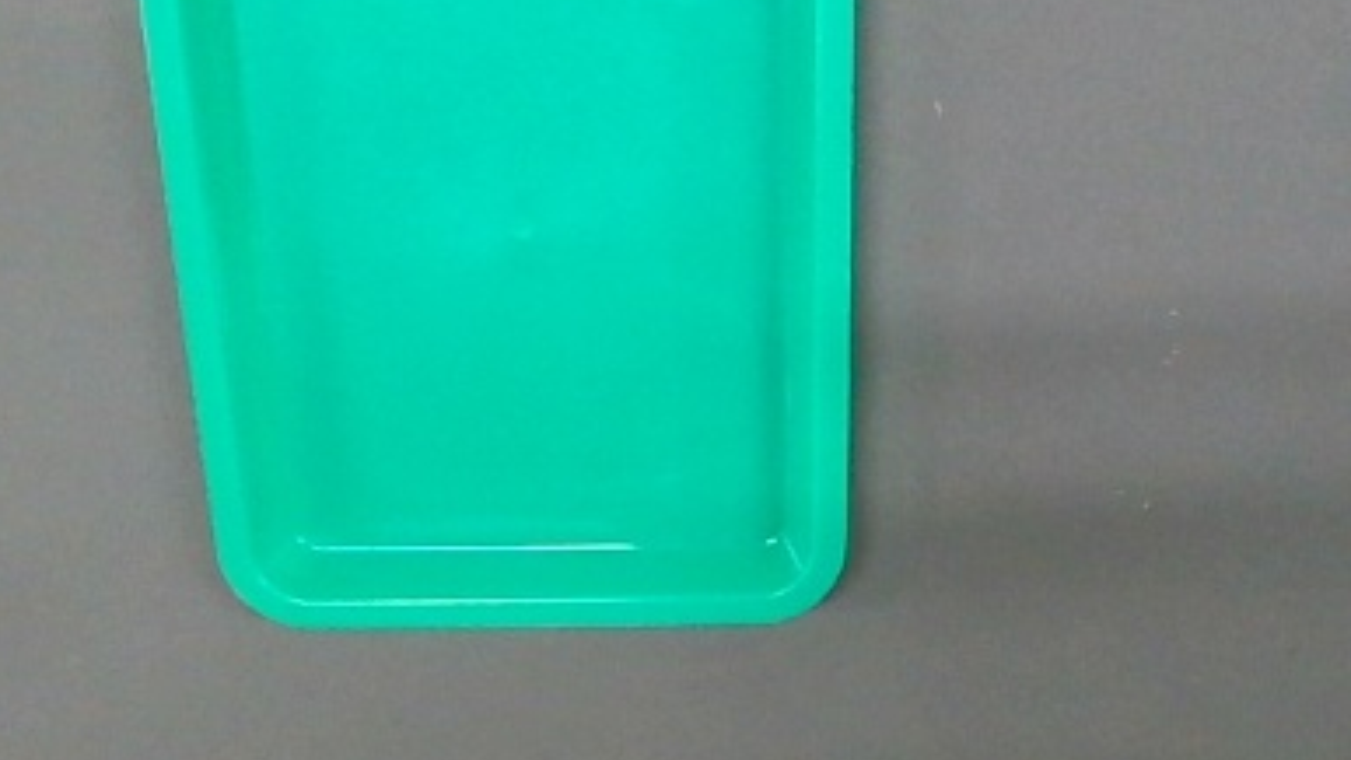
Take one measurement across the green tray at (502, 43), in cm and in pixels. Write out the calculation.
Actual size ≈ 26.3 cm
Opposite edges: (169, 206), (848, 199)
Size in the image = √((848 - 169)² + (206 - 199)²) = 679 px
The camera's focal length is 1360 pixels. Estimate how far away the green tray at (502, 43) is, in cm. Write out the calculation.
Distance = focal length × actual size / size in the image = 1360 × 26.3 / 679 = 52.7 cm
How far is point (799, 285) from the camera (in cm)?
54.4
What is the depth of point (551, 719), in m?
0.626
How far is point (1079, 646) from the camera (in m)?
0.616
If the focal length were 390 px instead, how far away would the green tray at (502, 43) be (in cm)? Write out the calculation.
Distance = focal length × actual size / size in the image = 390 × 26.3 / 679 = 15.1 cm
